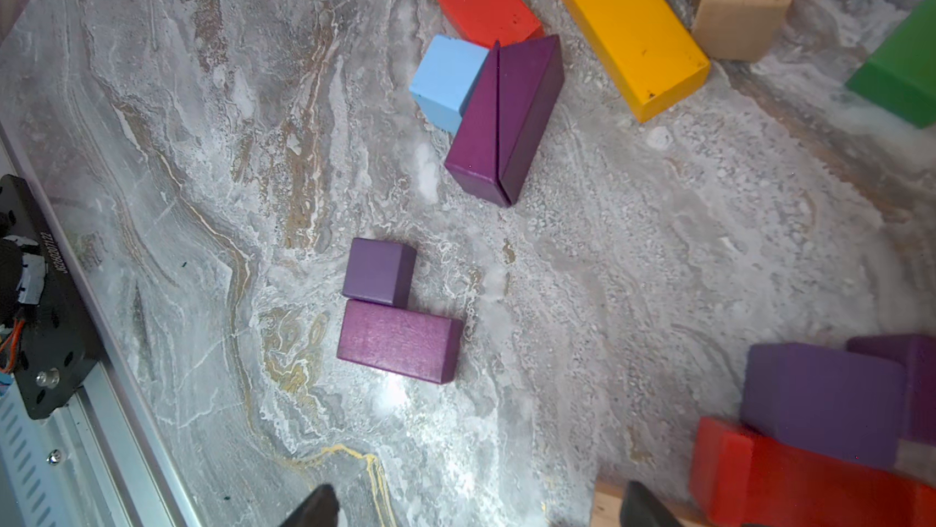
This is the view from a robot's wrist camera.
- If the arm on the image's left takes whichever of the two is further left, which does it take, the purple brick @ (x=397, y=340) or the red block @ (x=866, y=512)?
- The purple brick.
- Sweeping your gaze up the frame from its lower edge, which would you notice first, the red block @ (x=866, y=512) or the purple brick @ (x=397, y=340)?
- The red block.
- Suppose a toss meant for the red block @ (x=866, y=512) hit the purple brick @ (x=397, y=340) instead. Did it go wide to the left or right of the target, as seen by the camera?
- Left.
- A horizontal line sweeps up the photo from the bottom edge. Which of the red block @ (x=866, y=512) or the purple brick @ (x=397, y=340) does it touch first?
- The red block.
